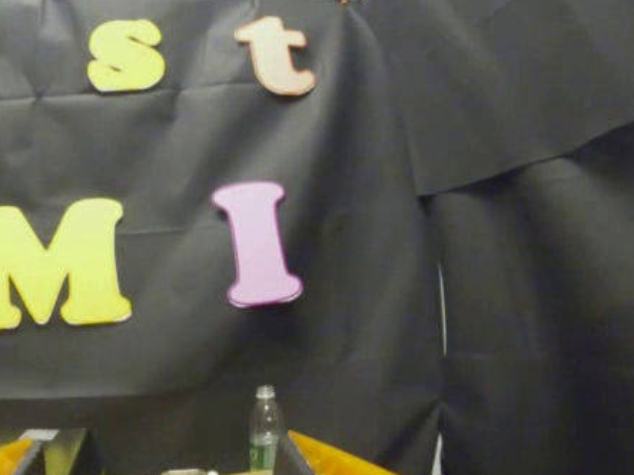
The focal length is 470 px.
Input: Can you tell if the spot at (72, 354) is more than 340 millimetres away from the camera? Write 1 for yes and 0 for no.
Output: 1
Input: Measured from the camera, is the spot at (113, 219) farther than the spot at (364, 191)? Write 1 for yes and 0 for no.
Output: 0
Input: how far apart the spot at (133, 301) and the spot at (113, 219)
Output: They're about 212 millimetres apart.
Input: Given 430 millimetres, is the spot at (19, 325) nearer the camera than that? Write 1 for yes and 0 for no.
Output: 0
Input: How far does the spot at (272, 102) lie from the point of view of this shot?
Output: Roughly 1143 millimetres.
